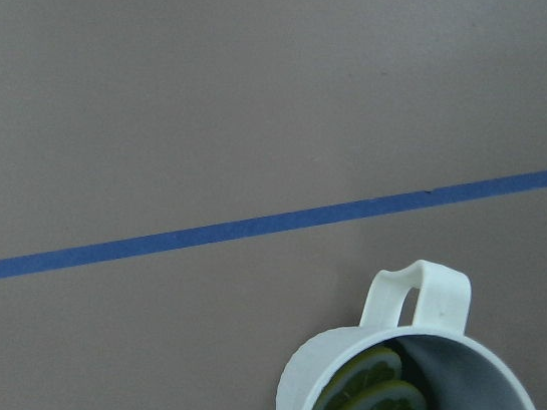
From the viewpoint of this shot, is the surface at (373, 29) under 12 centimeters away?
no

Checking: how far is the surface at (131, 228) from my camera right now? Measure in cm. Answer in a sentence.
The surface at (131, 228) sits about 26 centimeters away.

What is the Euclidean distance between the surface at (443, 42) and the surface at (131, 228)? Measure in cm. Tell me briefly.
Straight line: 22 centimeters.

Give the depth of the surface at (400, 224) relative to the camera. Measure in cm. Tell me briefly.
Estimated at 27 centimeters.

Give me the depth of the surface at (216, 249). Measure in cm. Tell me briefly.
Roughly 26 centimeters from the viewpoint.

